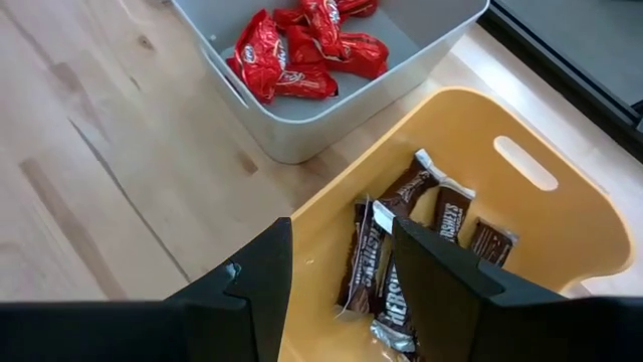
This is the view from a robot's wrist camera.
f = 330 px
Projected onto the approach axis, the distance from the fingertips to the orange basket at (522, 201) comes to 110mm.
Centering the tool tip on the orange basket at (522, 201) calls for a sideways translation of 130mm to the right.
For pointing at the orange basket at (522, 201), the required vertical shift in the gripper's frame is down.
